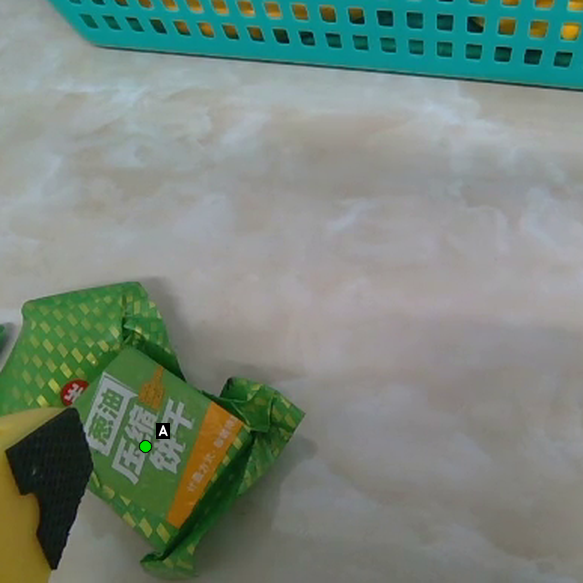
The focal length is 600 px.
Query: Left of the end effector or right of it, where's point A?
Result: left
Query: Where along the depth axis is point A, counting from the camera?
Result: 0.137 m
